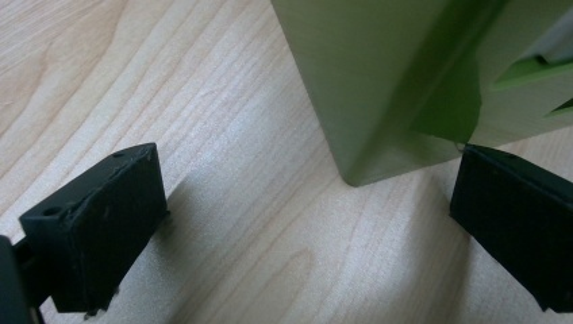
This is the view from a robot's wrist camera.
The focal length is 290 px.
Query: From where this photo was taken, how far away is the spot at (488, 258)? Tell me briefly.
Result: Roughly 8.9 cm.
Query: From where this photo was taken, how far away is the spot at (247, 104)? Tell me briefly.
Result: Roughly 10.9 cm.
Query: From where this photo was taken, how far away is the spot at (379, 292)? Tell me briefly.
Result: Roughly 8.5 cm.
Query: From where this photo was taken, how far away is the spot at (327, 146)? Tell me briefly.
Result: Roughly 10.3 cm.
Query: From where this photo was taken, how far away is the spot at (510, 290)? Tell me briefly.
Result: Roughly 8.6 cm.
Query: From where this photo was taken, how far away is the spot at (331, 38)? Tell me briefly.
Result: Roughly 7.1 cm.
